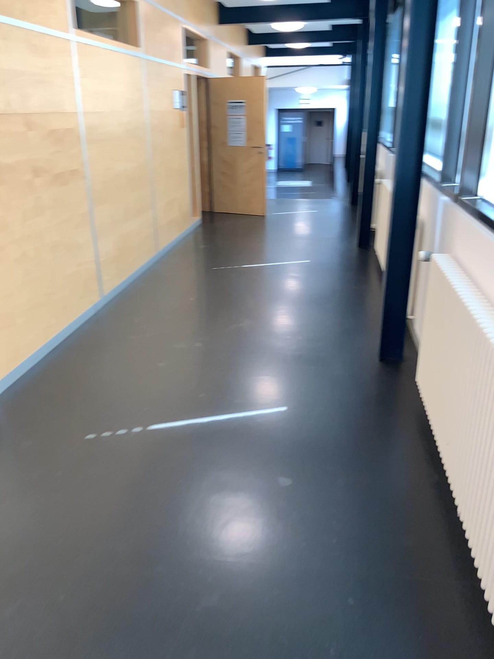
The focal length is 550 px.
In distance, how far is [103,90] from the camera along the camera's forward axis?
455 centimetres

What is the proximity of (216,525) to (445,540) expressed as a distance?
0.90 m

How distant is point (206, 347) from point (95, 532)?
1845 mm

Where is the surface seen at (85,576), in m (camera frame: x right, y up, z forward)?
(-0.58, -0.92, 1.98)

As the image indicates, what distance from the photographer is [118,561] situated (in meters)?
2.04

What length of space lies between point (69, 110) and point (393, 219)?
2.45 m

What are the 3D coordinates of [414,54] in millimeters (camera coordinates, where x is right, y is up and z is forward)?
(932, 1485, 3039)

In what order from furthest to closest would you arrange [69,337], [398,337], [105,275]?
[105,275], [69,337], [398,337]

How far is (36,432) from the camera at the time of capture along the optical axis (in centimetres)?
288

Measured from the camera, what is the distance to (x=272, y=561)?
2041mm

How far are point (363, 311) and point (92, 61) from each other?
2923 mm

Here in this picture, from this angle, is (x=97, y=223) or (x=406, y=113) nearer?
(x=406, y=113)

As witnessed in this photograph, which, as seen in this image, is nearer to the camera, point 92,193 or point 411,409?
point 411,409

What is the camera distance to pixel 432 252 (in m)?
2.95

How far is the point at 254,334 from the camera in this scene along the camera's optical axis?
13.4ft

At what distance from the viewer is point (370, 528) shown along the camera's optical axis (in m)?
2.19

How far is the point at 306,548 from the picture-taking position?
2.10 metres

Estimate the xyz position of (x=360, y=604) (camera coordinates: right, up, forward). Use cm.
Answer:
(39, -95, 185)

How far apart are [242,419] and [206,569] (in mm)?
1056

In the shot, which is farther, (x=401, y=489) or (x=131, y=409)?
(x=131, y=409)

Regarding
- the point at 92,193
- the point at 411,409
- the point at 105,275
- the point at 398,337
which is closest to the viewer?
the point at 411,409

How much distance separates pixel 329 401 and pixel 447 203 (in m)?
1.27

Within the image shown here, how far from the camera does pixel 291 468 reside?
2.58 meters
